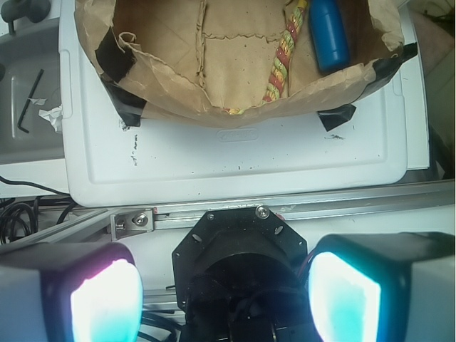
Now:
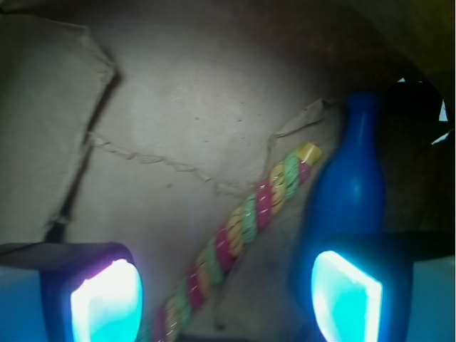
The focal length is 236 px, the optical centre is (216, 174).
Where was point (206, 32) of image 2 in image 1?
out of view
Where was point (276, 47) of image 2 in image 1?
out of view
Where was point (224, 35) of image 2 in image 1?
out of view
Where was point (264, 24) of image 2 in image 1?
out of view
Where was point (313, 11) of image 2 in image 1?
out of view
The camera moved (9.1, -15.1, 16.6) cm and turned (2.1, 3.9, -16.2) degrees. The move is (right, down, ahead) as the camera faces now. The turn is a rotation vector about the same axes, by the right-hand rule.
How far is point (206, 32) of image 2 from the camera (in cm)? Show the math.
Same point in image 1: out of view, so can't triangulate
Depth ~ 14.1 cm
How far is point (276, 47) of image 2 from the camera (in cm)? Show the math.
Same point in image 1: out of view, so can't triangulate
Depth ~ 13.8 cm
